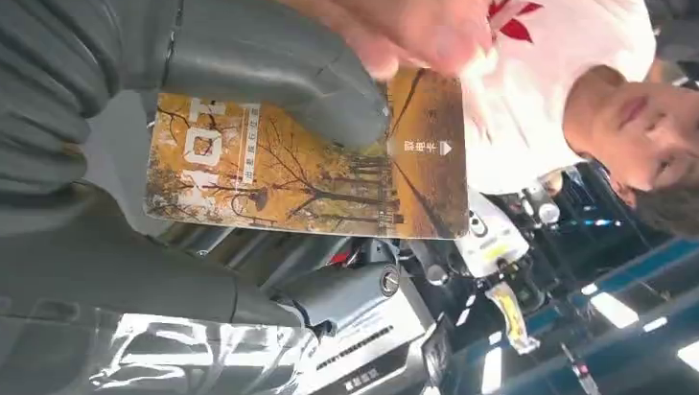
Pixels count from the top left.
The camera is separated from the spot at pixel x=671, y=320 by 3.31 m.
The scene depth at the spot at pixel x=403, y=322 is 6.01 m.
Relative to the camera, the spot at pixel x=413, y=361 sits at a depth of 5.88 m.
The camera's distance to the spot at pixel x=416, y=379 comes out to 5.84 m.
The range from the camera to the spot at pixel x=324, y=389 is 5.93 m.
